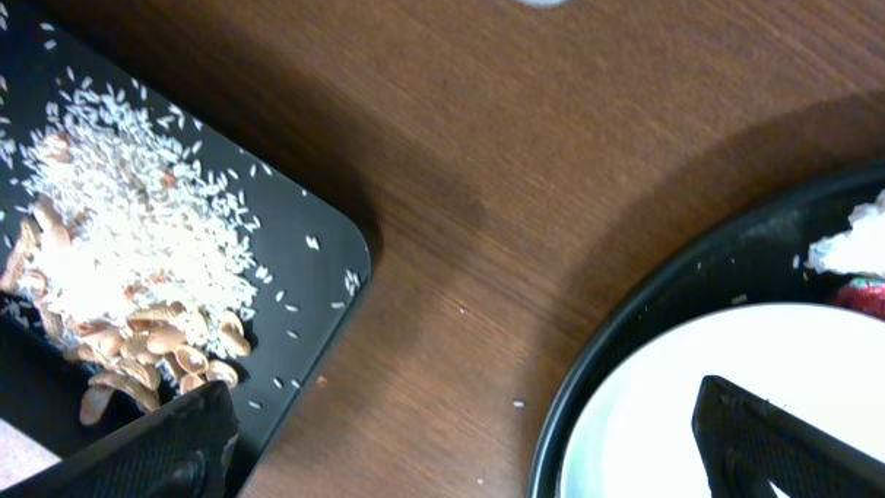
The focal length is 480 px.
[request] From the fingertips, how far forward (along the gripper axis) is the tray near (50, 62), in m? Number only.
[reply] 0.186
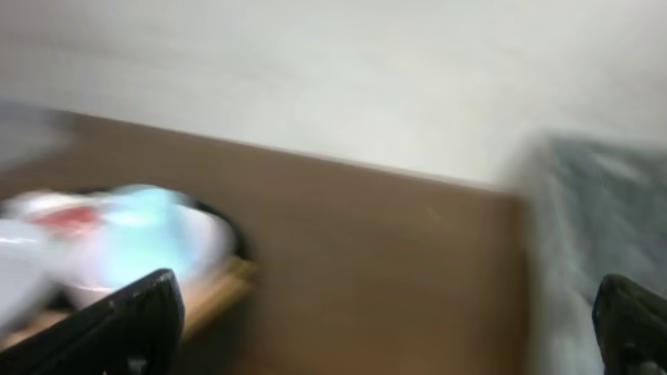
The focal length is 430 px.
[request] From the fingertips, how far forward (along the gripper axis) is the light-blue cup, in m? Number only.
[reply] 0.212
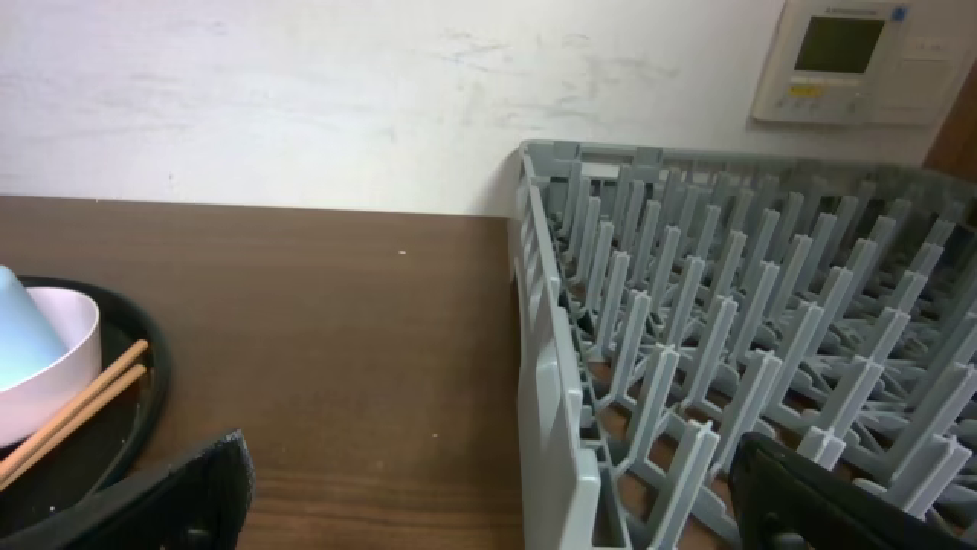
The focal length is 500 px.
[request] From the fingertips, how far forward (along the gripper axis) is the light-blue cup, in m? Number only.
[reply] 0.174
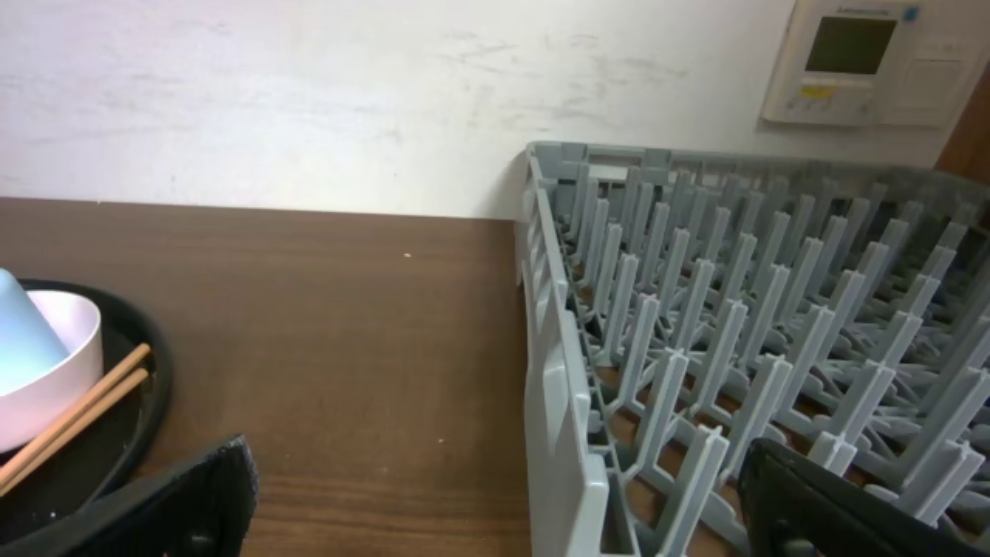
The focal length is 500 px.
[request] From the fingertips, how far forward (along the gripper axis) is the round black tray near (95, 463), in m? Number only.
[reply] 0.139
